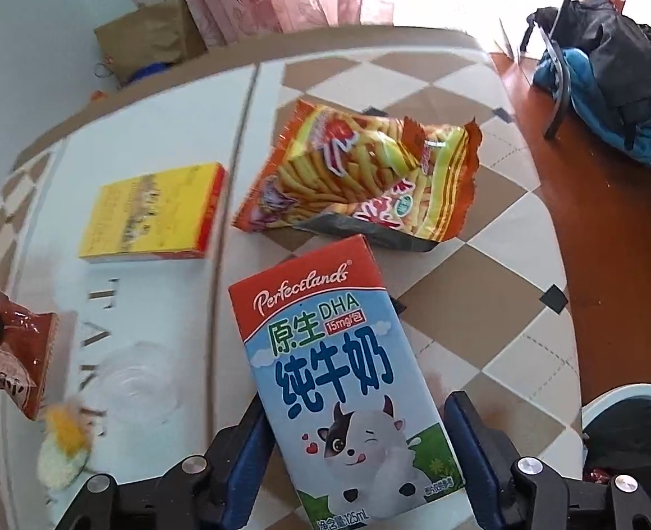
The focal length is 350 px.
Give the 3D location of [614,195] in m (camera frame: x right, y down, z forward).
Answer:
(0.653, -0.189, 0.584)

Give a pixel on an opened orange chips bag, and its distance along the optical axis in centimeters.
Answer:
(364, 179), 13.3 centimeters

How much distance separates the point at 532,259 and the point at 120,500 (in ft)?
0.597

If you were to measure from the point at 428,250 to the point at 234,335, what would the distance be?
0.317ft

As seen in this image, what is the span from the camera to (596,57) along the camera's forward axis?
0.480 metres

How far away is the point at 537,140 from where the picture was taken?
0.670m

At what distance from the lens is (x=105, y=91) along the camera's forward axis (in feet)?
2.557

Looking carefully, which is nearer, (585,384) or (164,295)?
(164,295)

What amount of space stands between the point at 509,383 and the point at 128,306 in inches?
7.87

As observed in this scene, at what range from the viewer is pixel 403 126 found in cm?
12.7

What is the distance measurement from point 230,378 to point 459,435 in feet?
0.345

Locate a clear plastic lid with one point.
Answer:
(134,382)

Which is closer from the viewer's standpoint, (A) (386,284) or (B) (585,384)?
(A) (386,284)

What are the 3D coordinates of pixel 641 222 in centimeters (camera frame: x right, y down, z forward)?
(71.4, -12.9, 54.7)

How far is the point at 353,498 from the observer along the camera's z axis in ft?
0.254

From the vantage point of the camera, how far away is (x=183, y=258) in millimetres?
176

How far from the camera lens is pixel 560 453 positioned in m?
0.108

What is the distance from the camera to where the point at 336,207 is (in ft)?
0.511

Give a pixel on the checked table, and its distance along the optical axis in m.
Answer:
[504, 241], 0.149 m

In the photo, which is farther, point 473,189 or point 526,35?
point 526,35
